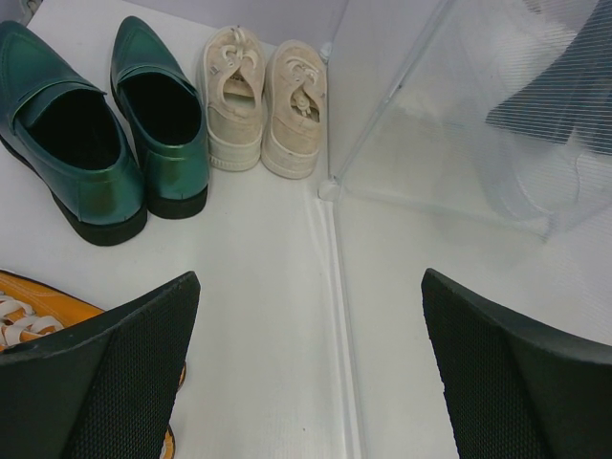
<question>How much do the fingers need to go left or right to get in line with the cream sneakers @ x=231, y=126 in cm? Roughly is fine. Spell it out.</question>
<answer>nine centimetres left</answer>
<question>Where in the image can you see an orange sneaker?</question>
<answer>x=30, y=316</answer>
